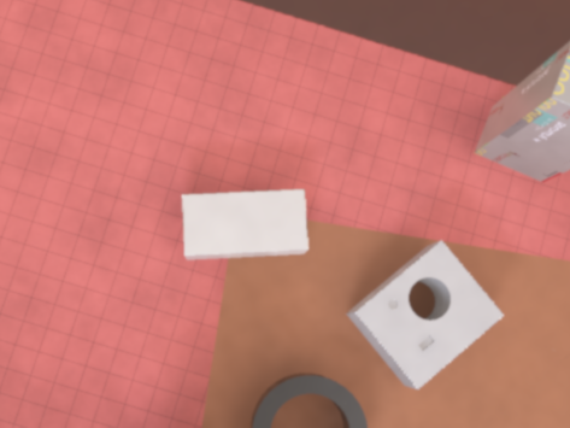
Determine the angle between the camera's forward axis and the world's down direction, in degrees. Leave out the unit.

9

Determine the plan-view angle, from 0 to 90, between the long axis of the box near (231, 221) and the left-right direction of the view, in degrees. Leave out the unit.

3

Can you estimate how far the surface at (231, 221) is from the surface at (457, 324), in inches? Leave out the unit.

9.3

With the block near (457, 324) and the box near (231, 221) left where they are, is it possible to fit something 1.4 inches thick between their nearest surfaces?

yes

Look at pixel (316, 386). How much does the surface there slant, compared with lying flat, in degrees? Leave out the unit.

0

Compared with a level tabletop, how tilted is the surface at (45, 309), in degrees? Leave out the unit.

0

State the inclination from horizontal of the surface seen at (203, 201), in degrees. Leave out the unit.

0

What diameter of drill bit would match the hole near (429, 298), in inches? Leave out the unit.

1.6

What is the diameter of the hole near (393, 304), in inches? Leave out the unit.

0.4

